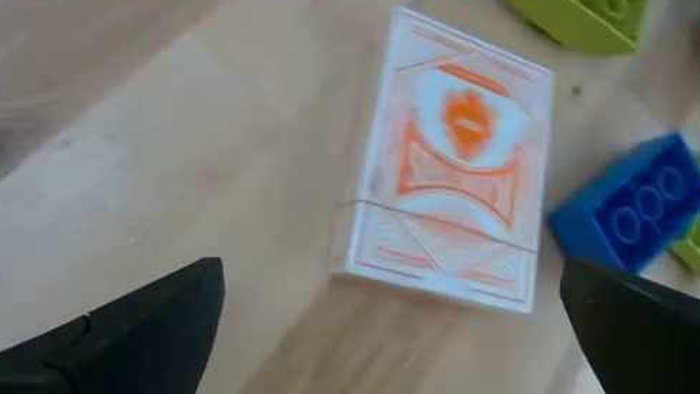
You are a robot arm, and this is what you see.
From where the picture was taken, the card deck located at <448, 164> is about 14.9 cm away.
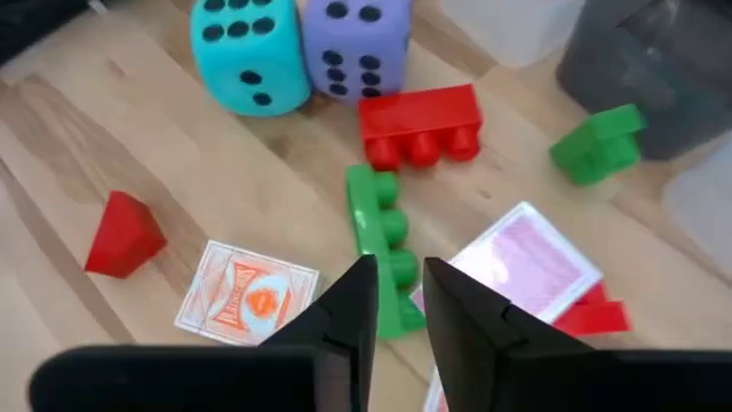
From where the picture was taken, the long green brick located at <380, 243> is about 26.4 cm away.
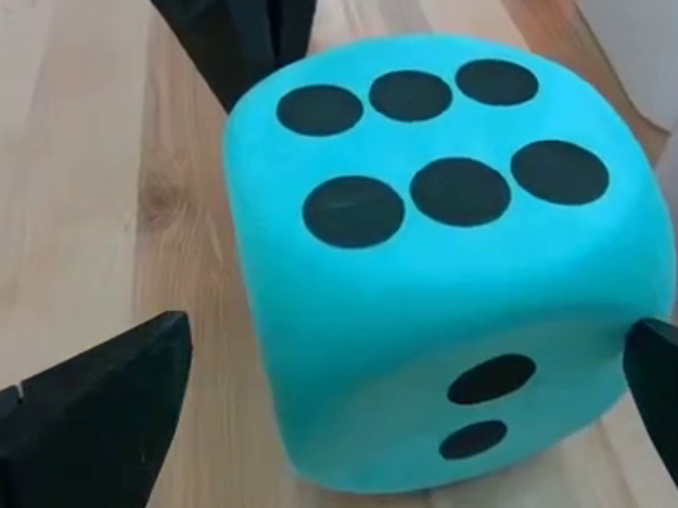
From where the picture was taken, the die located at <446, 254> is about 9.1 cm away.
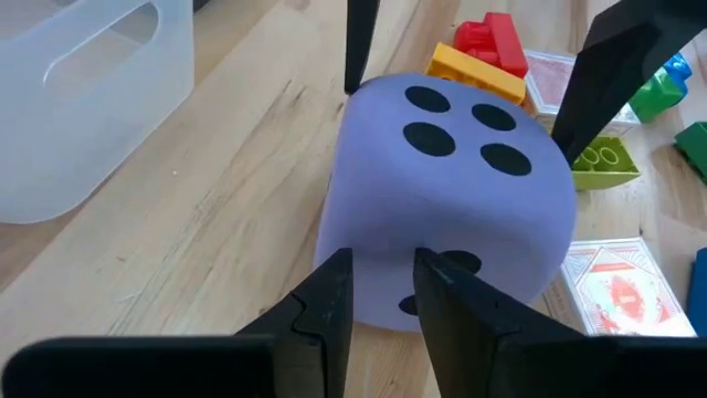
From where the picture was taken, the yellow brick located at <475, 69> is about 22.9 cm away.
